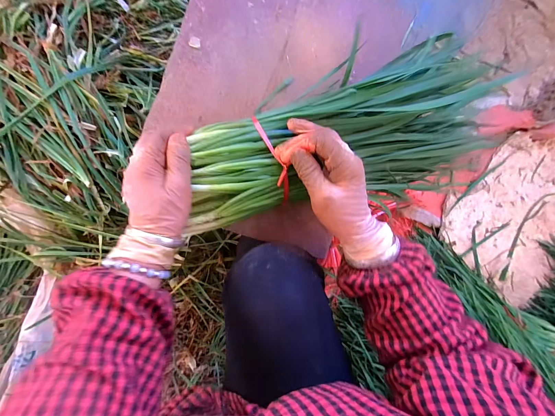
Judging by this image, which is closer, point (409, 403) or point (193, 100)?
point (409, 403)

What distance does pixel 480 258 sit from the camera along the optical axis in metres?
0.808

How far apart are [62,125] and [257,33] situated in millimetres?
351

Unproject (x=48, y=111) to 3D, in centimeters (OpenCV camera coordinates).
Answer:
(-37.4, -15.8, 41.6)

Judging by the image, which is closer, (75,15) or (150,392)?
(150,392)

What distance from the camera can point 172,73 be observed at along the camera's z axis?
374 mm

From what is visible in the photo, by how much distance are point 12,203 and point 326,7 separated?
2.333 feet

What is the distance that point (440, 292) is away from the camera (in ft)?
0.962

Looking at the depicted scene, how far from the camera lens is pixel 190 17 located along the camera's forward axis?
379 millimetres

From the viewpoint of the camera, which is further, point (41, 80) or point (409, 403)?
point (41, 80)

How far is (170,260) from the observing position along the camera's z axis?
0.899 ft

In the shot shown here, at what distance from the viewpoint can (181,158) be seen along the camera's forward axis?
27.6 centimetres

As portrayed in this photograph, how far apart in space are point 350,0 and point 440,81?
0.662 ft

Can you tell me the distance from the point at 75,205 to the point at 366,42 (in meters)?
0.592

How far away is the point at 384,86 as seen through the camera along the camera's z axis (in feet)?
1.122

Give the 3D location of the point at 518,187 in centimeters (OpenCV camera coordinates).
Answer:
(80.9, -7.0, 85.6)

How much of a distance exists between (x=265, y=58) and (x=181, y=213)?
0.916 ft

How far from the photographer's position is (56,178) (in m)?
0.451

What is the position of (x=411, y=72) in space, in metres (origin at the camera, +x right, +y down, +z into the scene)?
(0.188, -0.192, 0.359)

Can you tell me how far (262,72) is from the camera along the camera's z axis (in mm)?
391

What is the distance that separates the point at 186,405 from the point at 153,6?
0.764m

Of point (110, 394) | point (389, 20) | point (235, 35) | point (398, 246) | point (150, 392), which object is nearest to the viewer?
point (110, 394)

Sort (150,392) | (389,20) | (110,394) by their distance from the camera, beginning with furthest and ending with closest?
(389,20), (150,392), (110,394)
